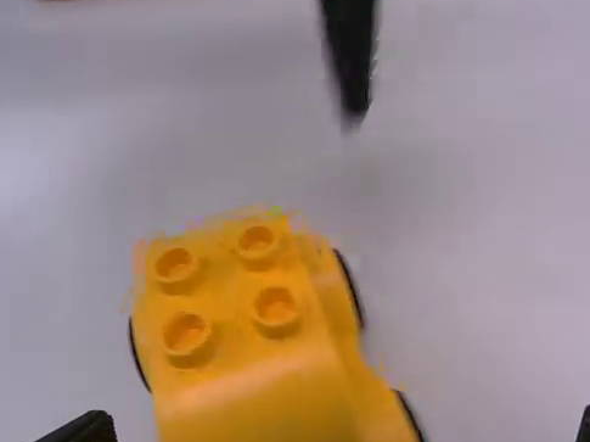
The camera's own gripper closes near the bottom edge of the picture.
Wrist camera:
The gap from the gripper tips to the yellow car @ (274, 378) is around 23mm.
